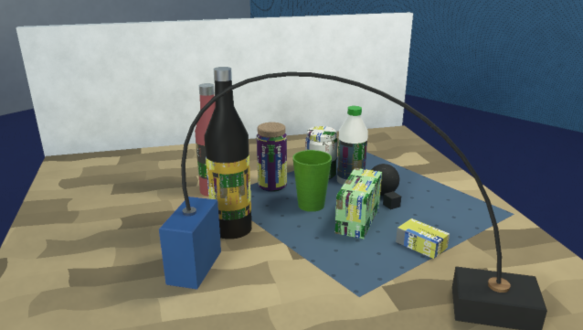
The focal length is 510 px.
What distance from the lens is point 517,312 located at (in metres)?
0.697

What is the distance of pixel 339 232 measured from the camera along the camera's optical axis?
940mm

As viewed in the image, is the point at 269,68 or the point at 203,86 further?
the point at 269,68

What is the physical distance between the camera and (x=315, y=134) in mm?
1115

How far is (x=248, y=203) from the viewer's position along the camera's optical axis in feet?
3.026

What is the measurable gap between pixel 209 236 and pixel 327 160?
0.309 m

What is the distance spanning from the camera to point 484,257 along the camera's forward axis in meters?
0.874

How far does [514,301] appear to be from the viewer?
702 mm

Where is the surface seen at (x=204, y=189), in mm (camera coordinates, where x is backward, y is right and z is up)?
(-1079, -184, -52)

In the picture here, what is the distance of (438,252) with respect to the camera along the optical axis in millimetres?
874

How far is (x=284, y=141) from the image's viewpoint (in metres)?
1.067

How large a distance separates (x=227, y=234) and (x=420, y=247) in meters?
0.340

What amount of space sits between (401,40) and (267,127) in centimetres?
57.6

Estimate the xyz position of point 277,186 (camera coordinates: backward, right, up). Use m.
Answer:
(-1.094, -0.030, -0.047)

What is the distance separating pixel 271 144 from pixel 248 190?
168mm

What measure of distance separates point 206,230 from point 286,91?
0.689m

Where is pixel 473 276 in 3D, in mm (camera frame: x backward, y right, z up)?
(-754, 269, -164)

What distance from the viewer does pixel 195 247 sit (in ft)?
2.510

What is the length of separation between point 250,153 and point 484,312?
2.426 feet
